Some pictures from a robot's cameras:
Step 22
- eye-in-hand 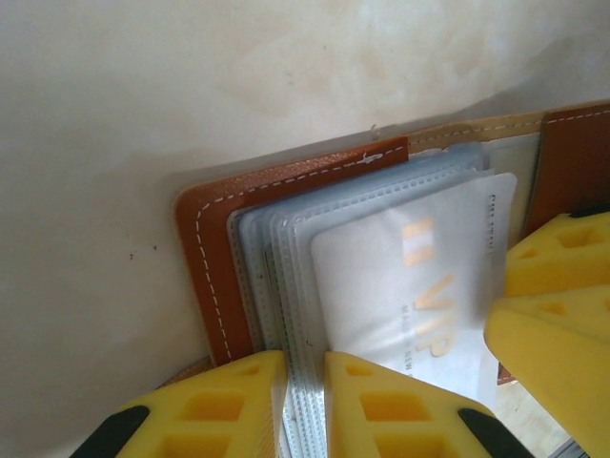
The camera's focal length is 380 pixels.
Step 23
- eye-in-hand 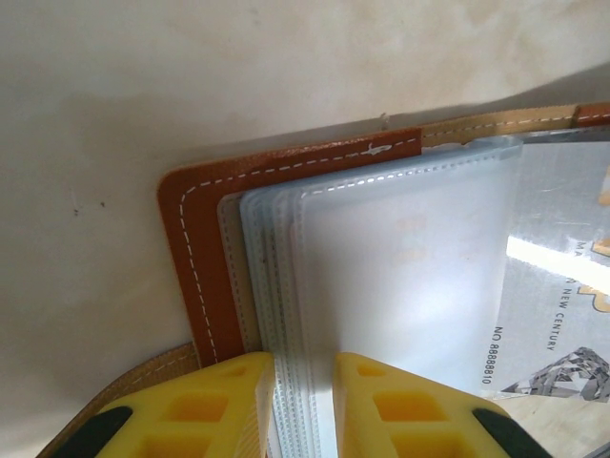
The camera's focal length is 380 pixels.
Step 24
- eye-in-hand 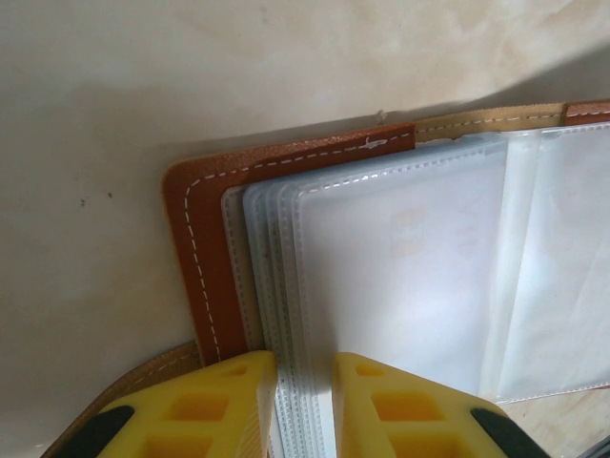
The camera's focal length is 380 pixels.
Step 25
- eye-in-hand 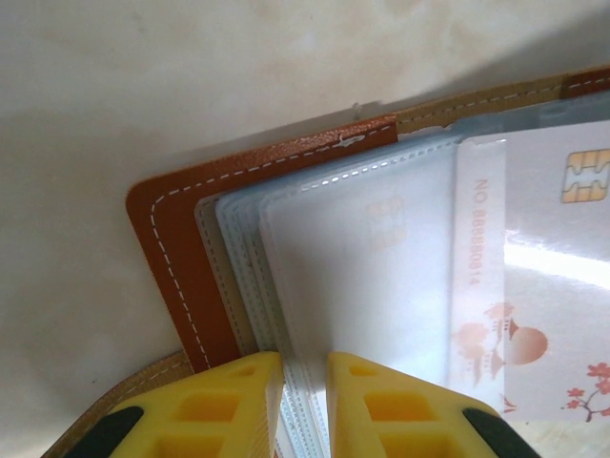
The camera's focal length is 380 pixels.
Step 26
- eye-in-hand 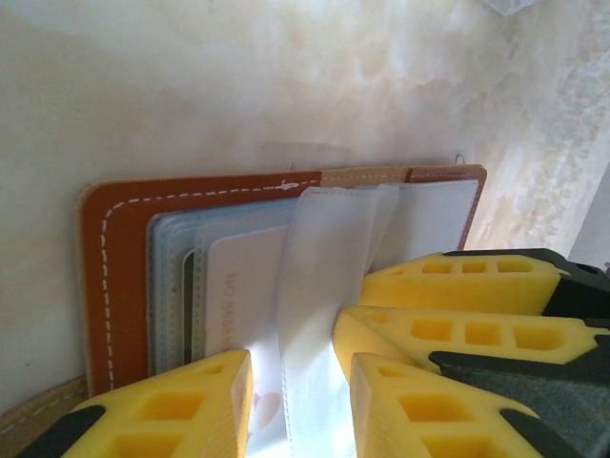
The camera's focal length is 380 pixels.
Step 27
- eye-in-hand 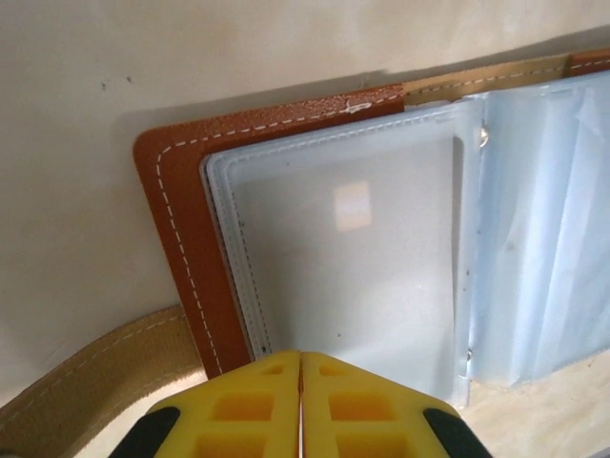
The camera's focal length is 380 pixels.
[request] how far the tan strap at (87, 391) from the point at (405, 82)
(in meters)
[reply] Around 0.098 metres, point to point.
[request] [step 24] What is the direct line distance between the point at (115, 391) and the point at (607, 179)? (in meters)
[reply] Estimated: 0.134 metres.
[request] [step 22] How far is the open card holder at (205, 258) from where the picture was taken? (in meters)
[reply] Estimated at 0.076 metres.
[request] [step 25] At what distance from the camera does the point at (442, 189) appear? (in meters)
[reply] I'd estimate 0.081 metres.
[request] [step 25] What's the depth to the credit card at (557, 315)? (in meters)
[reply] Looks like 0.095 metres.
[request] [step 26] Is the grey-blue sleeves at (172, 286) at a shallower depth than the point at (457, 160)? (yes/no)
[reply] yes
